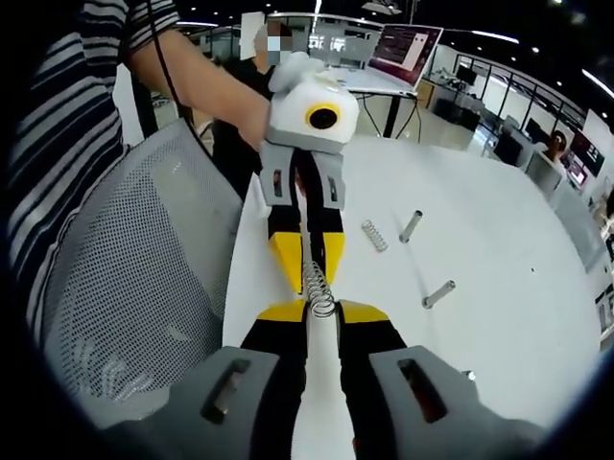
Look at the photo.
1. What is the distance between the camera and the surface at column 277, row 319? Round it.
3 in
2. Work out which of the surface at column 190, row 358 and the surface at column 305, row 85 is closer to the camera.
the surface at column 305, row 85
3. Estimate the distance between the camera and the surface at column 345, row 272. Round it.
10 in
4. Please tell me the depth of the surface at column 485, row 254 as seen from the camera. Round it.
11 in
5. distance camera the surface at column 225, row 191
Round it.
12 in
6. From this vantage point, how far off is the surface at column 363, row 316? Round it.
4 in
